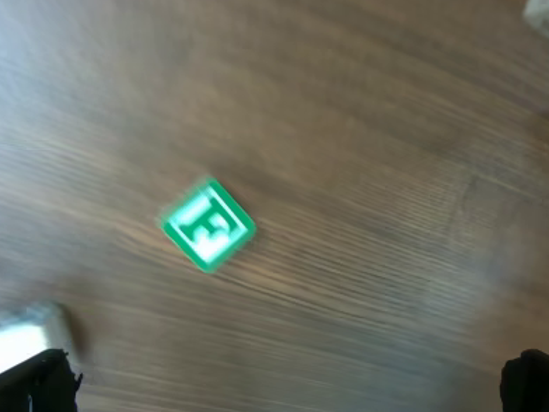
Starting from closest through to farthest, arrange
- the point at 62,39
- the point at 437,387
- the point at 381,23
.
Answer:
the point at 62,39 < the point at 381,23 < the point at 437,387

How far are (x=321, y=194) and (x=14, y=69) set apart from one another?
0.148 metres

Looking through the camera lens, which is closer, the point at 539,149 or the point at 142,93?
the point at 142,93

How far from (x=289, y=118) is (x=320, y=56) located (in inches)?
1.36

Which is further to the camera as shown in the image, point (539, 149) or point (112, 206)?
point (539, 149)

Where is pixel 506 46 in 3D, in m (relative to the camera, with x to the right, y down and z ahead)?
(0.130, -0.089, 0.249)

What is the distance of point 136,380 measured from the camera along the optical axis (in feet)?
0.721

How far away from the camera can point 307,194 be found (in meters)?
0.231

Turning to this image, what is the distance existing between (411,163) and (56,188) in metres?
0.174

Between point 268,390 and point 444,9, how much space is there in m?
0.222

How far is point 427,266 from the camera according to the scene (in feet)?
0.819

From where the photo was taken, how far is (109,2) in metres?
0.204

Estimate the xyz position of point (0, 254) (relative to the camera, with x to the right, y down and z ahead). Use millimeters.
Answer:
(-119, 21, 202)

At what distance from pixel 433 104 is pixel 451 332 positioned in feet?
0.427

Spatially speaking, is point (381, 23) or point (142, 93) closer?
point (142, 93)

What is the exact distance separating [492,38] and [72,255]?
0.245 metres

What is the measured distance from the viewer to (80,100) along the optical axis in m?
0.204

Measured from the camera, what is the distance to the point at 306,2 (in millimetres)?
222

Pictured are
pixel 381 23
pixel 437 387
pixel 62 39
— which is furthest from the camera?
pixel 437 387

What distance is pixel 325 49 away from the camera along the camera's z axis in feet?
0.743

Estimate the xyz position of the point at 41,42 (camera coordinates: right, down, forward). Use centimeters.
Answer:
(-9.9, -7.0, 19.9)

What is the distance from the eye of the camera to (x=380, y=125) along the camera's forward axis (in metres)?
0.236

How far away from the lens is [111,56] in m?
0.205
